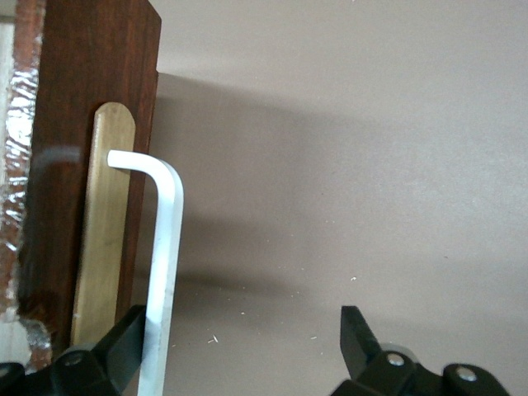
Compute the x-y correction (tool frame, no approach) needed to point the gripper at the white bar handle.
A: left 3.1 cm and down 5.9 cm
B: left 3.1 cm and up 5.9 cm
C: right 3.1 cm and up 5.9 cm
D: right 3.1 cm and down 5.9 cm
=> B: left 3.1 cm and up 5.9 cm
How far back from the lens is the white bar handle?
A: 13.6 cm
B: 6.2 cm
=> A: 13.6 cm
